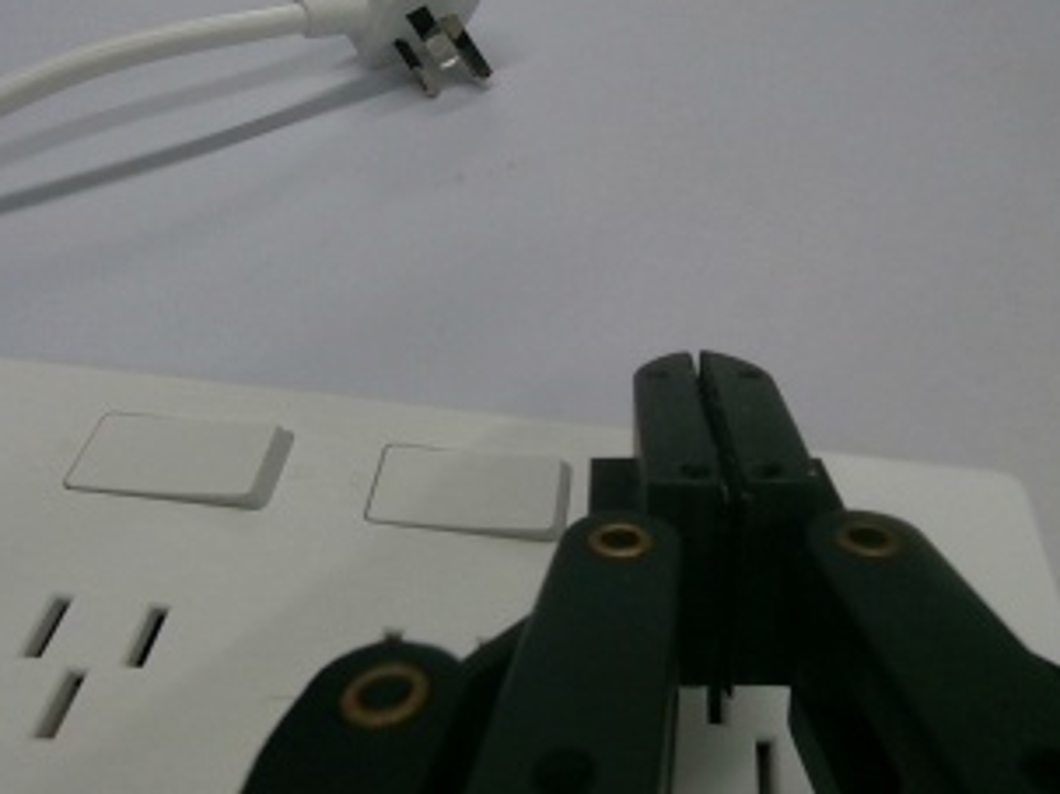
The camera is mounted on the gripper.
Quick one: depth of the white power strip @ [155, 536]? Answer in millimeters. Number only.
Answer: 106
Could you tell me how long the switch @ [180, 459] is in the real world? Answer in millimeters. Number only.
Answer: 30
